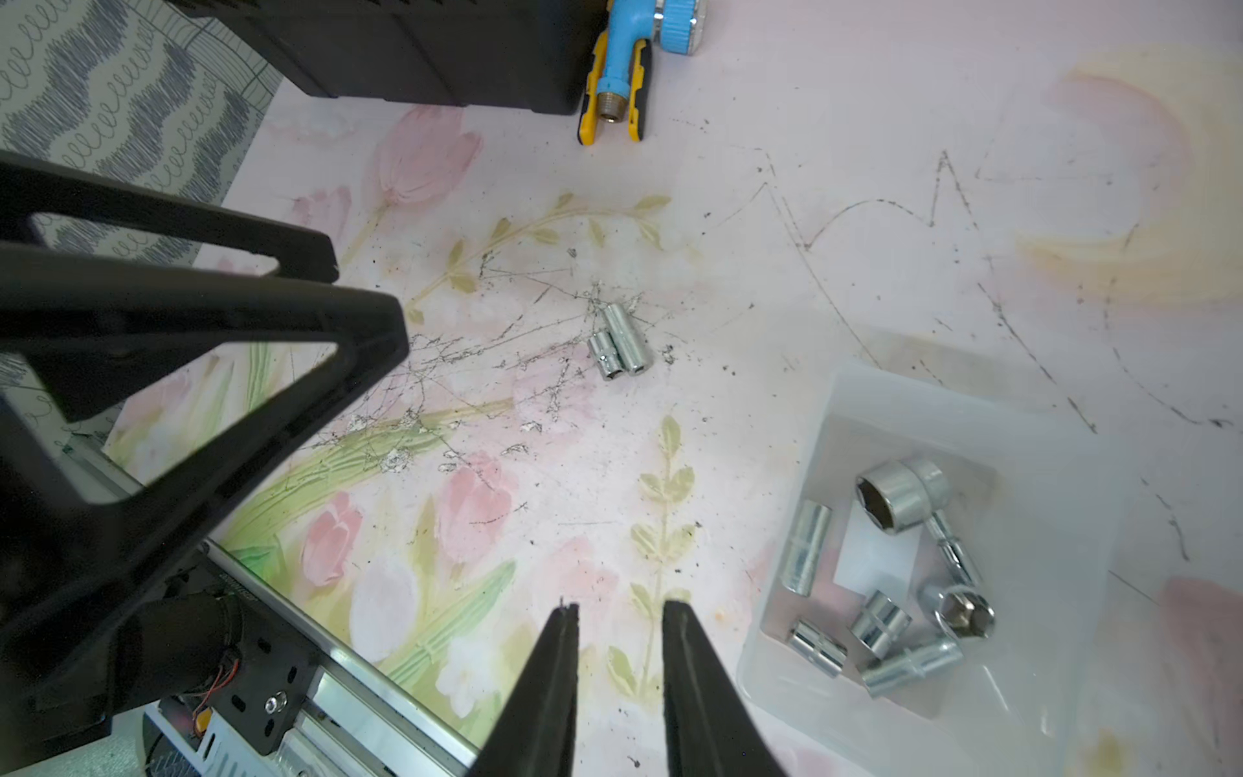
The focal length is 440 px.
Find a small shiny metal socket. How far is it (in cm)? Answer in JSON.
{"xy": [882, 621], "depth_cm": 22.1}
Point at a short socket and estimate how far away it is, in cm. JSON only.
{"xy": [602, 346], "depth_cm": 30.0}
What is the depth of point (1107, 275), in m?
0.24
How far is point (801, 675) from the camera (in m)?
0.24
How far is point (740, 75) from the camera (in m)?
0.33
